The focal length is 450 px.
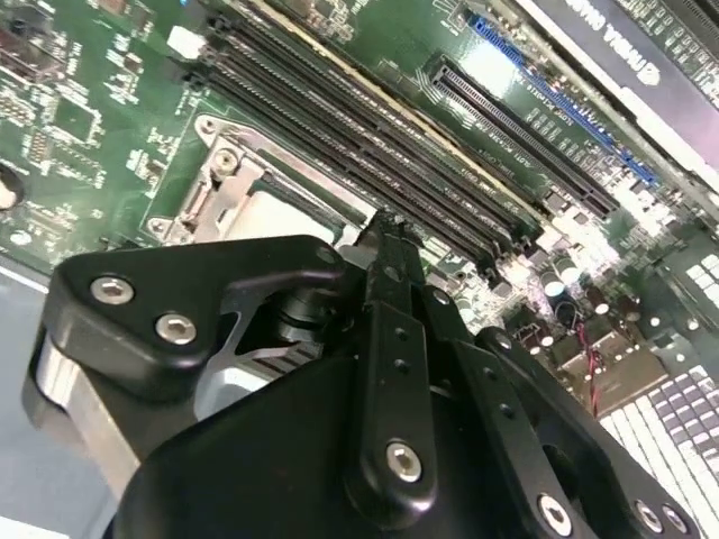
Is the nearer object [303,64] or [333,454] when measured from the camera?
[333,454]

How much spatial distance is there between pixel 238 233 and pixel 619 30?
150 mm

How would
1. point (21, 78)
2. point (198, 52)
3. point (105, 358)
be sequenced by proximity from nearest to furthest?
point (105, 358) < point (198, 52) < point (21, 78)

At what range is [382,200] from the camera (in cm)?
18.4

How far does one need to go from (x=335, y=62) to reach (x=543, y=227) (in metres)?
0.10

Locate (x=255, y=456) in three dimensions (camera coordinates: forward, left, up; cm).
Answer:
(6.1, 1.4, -2.6)

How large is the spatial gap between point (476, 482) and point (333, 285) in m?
0.05

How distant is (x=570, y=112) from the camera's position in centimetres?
15.8

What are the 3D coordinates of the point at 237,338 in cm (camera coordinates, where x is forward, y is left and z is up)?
(9.5, 2.5, -1.5)

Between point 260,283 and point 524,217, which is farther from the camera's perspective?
point 524,217

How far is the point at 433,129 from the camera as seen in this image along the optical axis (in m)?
0.17

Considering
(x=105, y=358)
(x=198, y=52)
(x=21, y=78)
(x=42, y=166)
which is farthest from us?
(x=42, y=166)

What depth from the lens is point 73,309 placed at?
6.5 cm

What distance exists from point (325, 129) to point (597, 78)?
0.326 feet

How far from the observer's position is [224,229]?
0.19 m

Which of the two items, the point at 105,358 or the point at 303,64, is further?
the point at 303,64

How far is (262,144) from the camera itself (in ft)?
0.57

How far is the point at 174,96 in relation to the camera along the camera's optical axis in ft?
0.55

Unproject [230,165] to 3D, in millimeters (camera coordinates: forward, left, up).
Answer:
(173, 49, 40)

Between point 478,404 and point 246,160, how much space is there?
0.427ft

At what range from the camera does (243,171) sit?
175 millimetres

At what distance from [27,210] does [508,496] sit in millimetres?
226

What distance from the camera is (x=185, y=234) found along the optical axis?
0.641 feet
